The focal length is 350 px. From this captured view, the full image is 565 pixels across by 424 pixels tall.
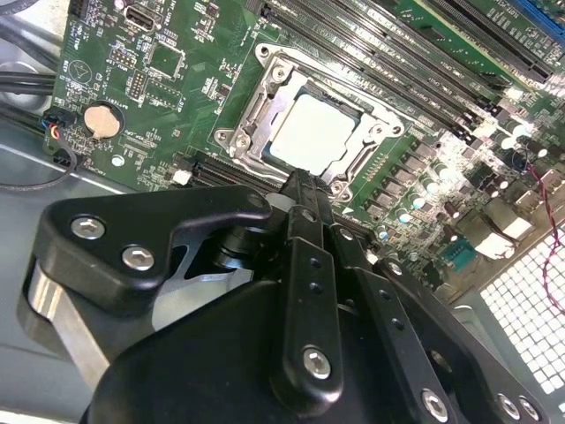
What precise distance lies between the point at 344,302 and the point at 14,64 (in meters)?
0.233

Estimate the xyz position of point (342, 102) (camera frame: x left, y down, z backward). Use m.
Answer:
(-0.036, -0.063, -0.205)

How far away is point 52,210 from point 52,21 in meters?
0.180

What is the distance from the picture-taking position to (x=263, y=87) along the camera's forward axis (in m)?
0.196

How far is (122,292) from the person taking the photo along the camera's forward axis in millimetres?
65

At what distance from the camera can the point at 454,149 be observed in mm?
229

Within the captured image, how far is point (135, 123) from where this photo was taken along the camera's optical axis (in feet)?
0.692

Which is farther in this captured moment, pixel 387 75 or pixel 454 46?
pixel 387 75

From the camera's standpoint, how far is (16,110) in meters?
0.219

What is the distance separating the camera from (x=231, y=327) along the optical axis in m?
0.070

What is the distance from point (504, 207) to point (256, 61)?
0.191 meters

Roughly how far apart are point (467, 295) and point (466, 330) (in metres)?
0.186

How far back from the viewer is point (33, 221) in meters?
0.182

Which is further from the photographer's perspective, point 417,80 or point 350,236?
point 417,80

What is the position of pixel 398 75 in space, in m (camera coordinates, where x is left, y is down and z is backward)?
(-0.067, -0.077, -0.199)

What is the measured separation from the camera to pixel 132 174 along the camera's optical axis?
230 millimetres

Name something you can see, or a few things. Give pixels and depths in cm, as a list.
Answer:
- cpu cover [265,113]: 20.4 cm
